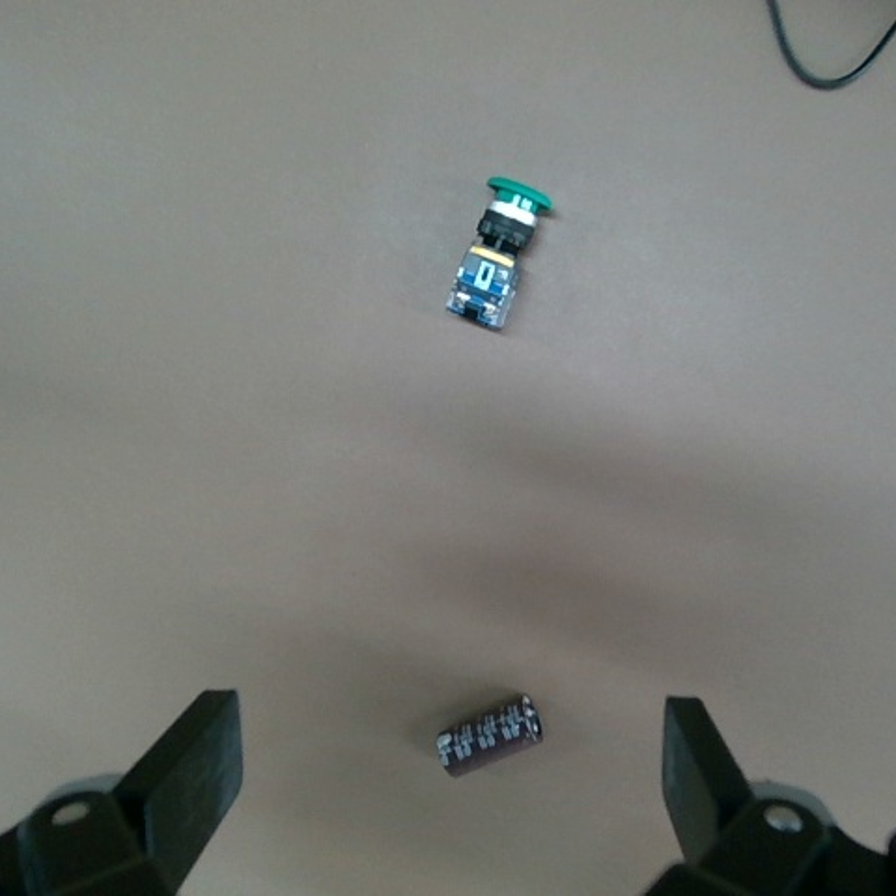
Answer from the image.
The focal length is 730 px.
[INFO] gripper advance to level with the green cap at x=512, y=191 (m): 0.246
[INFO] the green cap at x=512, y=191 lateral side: right
